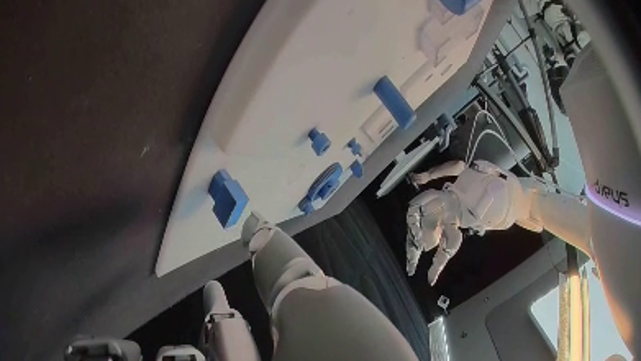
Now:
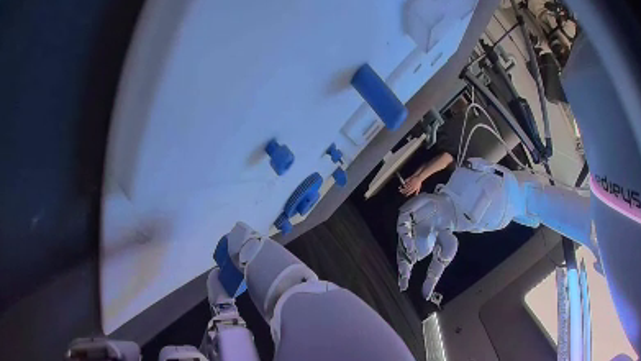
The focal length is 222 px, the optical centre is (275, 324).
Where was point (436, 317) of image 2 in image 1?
[443, 321]
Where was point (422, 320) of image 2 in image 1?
[428, 323]
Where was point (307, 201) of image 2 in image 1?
[328, 186]
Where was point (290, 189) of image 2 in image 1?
[315, 175]
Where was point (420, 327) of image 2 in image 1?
[426, 329]
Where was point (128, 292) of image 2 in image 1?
[183, 239]
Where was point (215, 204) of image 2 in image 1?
[261, 175]
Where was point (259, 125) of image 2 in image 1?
[307, 113]
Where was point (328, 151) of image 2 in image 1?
[349, 144]
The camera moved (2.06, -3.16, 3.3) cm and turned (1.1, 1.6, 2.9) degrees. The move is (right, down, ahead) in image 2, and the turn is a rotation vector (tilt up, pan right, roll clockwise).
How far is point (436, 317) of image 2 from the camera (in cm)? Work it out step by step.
Match in image 1: (443, 321)
Lens distortion: too large to triangulate
Estimated depth: about 258.2 cm
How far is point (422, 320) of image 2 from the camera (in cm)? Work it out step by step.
Match in image 1: (428, 323)
Lens distortion: too large to triangulate
Estimated depth: about 279.5 cm
